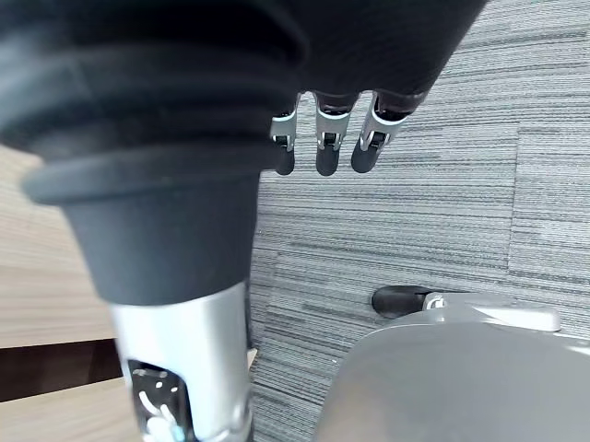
closer to camera (point [340, 178] vs point [373, 155]) ... point [373, 155]
closer to camera (point [398, 352] vs point [470, 171]) ... point [398, 352]
sensor-to-point [295, 280] distance (centimetres) ... 67.7
point [573, 158] depth value (centimetres) ... 51.5
d(point [398, 352], point [573, 158]) (centimetres) ... 65.7
measured depth of point [282, 378] (centimetres) ... 63.6
measured distance point [470, 171] to point [295, 280] (centimetres) ... 44.9
